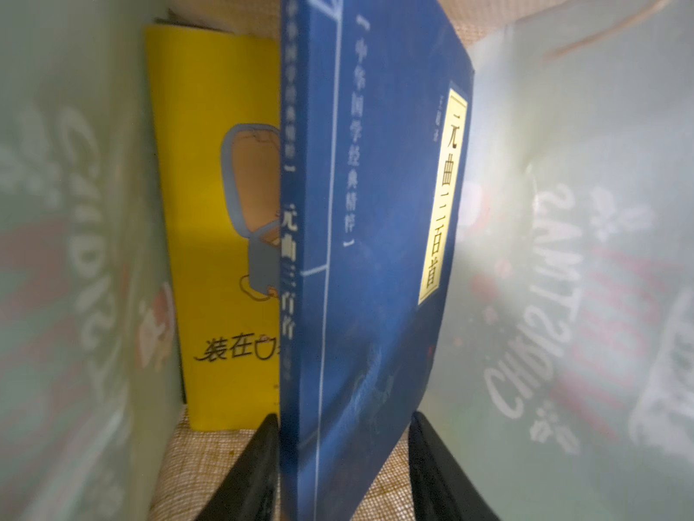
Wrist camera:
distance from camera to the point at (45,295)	6.6 cm
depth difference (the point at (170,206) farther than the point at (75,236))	7.3 cm
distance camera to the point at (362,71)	6.7 cm
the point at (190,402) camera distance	18.2 cm
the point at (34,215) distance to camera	6.1 cm
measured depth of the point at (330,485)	10.3 cm
